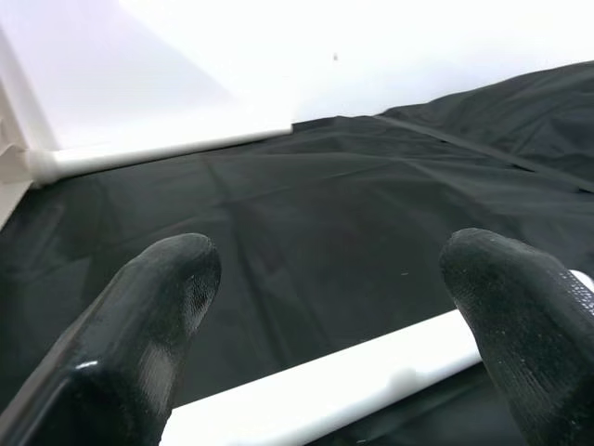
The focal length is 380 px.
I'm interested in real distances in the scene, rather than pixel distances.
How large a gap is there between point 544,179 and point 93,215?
1.579 feet

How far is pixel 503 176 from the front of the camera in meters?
0.395

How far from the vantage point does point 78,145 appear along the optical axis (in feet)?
1.871

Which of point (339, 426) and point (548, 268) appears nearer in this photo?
point (548, 268)

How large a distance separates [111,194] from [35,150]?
0.160 meters

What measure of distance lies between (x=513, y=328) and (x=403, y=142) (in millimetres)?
497

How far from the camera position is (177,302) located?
0.241 ft

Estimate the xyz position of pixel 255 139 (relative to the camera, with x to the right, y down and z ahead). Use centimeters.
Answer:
(-7.4, -13.6, 62.8)

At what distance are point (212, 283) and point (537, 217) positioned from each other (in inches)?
12.29

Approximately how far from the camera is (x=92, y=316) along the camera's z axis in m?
0.060

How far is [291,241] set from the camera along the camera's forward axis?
1.046 ft

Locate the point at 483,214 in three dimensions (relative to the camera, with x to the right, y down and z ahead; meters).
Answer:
(0.160, -0.006, 0.326)

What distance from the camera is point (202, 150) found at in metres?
0.607

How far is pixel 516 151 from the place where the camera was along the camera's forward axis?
0.449 meters

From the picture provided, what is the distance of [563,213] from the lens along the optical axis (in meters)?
0.316

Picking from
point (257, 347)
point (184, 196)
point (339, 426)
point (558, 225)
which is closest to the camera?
point (339, 426)

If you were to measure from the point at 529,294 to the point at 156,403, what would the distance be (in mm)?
69

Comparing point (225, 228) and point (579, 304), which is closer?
point (579, 304)

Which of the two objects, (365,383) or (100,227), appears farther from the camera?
(100,227)

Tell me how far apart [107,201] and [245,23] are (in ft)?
1.133

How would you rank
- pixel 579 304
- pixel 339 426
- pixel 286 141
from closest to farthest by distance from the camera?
pixel 579 304
pixel 339 426
pixel 286 141

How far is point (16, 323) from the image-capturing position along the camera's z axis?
25.7cm

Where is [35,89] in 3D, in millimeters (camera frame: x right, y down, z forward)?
(-372, -185, 523)
